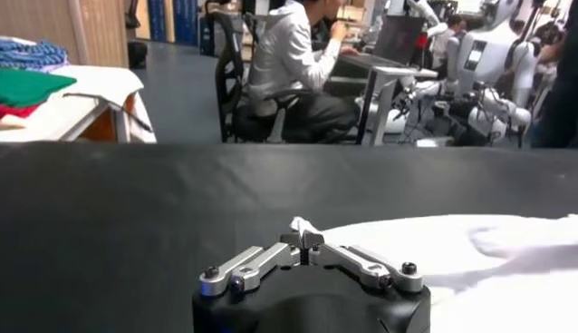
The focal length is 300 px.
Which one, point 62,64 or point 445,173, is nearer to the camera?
point 445,173

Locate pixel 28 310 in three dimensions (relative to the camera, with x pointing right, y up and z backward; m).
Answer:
(-0.217, -0.120, -0.246)

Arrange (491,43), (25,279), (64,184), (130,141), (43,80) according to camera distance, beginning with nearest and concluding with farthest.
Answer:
(25,279) < (64,184) < (43,80) < (130,141) < (491,43)

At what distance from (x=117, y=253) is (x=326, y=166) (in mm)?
326

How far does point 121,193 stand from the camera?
38.9cm

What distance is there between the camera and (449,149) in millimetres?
613

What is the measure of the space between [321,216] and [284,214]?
0.047 metres

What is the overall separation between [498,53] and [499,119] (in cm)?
42.4

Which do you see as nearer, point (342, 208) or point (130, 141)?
point (342, 208)

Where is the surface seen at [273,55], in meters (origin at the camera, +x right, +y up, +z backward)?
(-0.079, 0.546, -1.473)

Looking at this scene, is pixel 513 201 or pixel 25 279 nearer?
pixel 25 279

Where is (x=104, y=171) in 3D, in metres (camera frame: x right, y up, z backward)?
(-0.264, -0.008, -0.424)

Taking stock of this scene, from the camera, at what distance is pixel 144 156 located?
0.473m

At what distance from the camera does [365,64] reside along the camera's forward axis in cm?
154.7

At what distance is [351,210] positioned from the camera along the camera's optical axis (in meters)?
0.407

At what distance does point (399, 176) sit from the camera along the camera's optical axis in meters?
0.499

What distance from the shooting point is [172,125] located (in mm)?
2599

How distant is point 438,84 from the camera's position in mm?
2018

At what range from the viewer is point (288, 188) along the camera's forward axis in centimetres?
43.8

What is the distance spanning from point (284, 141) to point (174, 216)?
4.265 feet

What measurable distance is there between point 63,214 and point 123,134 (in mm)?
743

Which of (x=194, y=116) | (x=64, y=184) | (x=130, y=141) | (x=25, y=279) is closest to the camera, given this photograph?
(x=25, y=279)

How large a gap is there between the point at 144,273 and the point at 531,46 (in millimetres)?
2008
